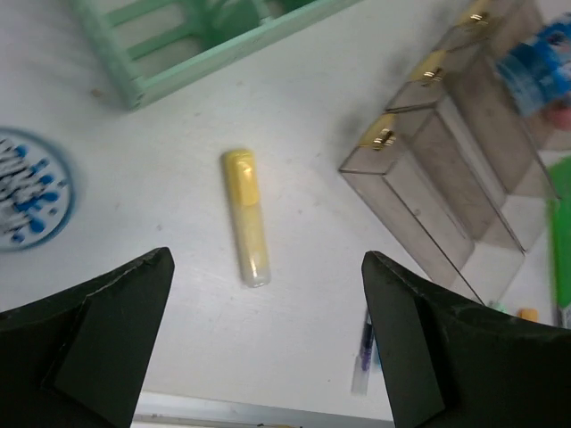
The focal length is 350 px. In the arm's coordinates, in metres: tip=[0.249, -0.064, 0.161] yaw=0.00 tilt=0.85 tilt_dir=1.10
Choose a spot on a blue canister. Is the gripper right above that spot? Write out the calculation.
Blue canister: pixel (533, 70)
Where the gripper would land: (190, 213)
Offset right in the image ~ 0.295 m
Offset up in the image ~ 0.123 m
Image right, in the arm's axes = (cos(yaw), sin(yaw)) = (cos(0.00), sin(0.00)) = (1.000, 0.000)
Image up, in the arm's axes = (-sin(yaw), cos(yaw)) = (0.000, 1.000)
Move = offset right * image right + offset up * image up = 0.295 * (1.000, 0.000) + 0.123 * (0.000, 1.000) = (0.295, 0.123) m
New position = tip + move = (0.249, -0.064) + (0.295, 0.123) = (0.544, 0.059) m
Distance to move = sqrt(0.295**2 + 0.123**2) = 0.320 m
Lined up (within 0.02 m)? 0.320 >= 0.02, so no
